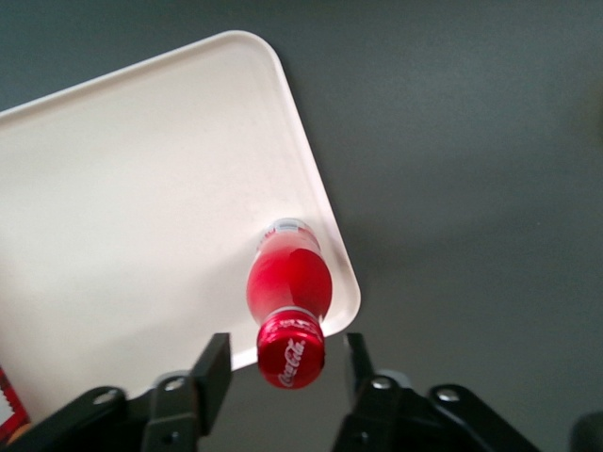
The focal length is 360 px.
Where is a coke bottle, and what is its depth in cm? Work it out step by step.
Location: (287, 291)
Endpoints: (248, 304), (330, 304)
Span in the image = 330 - 248 = 82 px
Real span ≈ 4.5 cm
Distance = focal length · real span / span in the image = 360 · 4.5 / 82 = 19.8 cm
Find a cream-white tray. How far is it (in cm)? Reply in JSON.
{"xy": [141, 217], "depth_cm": 30.8}
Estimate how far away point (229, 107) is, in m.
0.30
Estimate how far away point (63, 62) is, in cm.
28.6
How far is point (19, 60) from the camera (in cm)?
28.3
